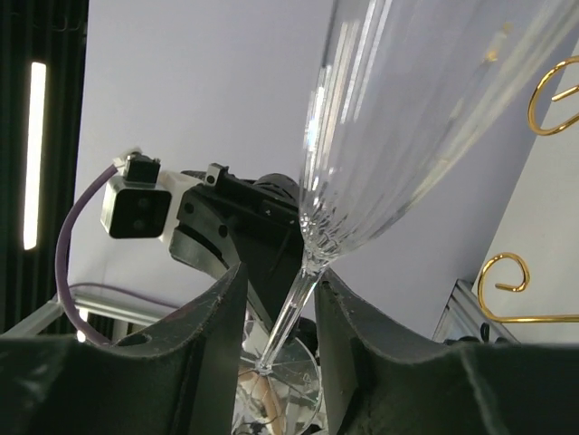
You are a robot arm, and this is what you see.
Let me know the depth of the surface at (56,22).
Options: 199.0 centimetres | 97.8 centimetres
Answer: 199.0 centimetres
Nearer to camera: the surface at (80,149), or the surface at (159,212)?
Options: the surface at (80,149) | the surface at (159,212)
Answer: the surface at (159,212)
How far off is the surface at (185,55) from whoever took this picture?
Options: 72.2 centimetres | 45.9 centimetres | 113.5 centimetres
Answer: 72.2 centimetres
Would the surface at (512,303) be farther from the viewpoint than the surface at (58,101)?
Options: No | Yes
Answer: No
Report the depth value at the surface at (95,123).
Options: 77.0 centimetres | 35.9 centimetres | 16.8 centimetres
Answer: 77.0 centimetres
